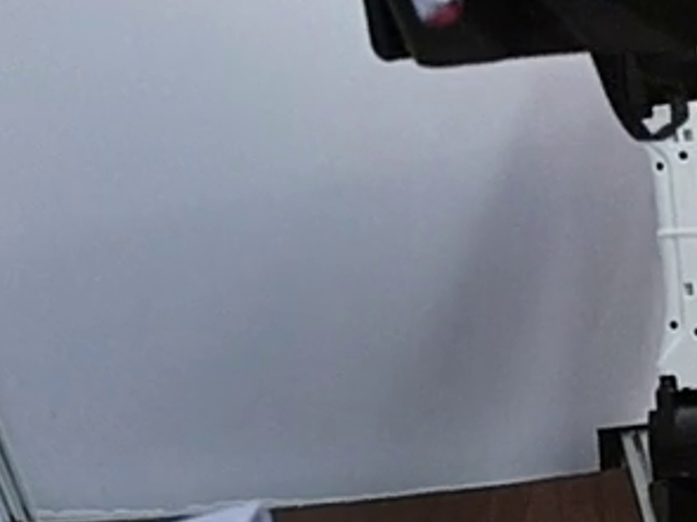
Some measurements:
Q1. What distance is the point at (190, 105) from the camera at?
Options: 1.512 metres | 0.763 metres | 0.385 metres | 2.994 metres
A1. 0.763 metres

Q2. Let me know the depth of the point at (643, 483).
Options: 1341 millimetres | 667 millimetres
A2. 667 millimetres

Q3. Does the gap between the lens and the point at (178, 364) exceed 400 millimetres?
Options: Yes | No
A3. Yes

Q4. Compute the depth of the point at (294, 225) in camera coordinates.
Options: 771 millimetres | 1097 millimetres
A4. 771 millimetres

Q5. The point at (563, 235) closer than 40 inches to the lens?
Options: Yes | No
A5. Yes

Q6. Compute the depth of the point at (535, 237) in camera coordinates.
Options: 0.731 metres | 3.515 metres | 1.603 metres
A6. 0.731 metres

